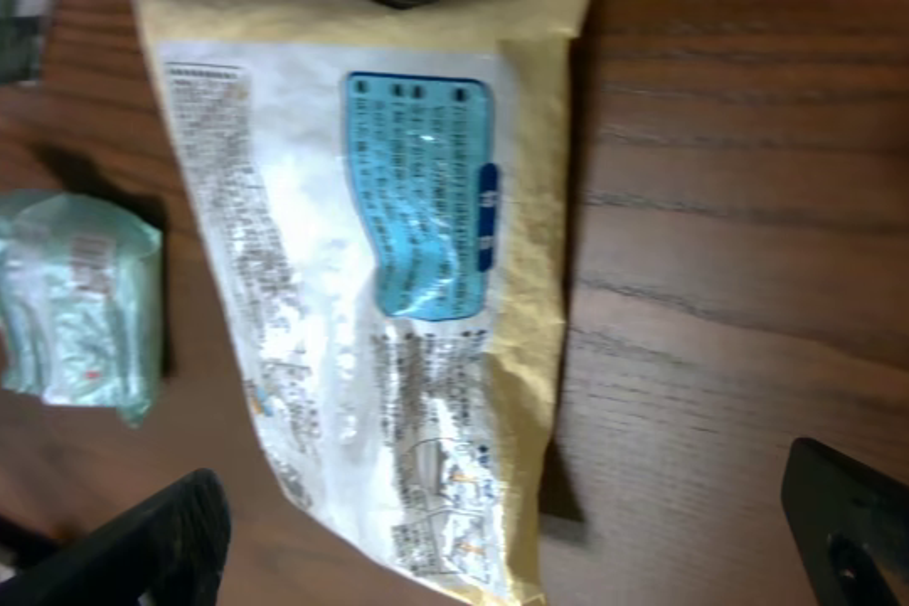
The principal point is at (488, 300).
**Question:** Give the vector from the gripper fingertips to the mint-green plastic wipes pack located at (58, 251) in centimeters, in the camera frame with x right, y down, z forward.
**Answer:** (-16.9, -5.4, 11.8)

